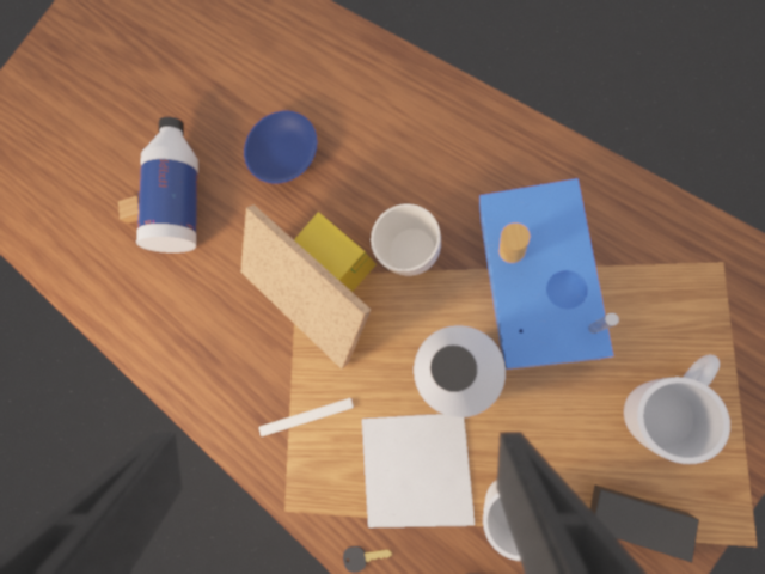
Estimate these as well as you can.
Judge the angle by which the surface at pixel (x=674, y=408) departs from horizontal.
About 0°.
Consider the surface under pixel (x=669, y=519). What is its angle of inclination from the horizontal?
About 1°.
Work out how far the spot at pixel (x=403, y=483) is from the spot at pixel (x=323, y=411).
About 11.4 centimeters.
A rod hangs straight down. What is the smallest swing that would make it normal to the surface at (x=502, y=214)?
About 0°.
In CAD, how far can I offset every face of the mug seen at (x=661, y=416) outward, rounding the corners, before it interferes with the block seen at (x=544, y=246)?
About 3.9 centimeters.
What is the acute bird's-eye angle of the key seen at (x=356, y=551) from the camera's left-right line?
About 11°.
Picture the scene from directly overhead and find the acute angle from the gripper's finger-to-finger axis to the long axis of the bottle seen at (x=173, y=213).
About 87°.
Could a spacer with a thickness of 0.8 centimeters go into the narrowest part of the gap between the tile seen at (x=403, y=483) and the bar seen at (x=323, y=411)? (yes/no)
Yes.
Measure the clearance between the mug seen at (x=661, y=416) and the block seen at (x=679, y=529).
About 4.6 centimeters.
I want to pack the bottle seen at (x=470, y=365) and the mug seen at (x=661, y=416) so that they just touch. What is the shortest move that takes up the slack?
About 11.8 centimeters.
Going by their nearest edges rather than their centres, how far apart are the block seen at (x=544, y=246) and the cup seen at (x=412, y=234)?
About 4.5 centimeters.
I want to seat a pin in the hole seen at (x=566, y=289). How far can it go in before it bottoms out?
About 0.9 centimeters.
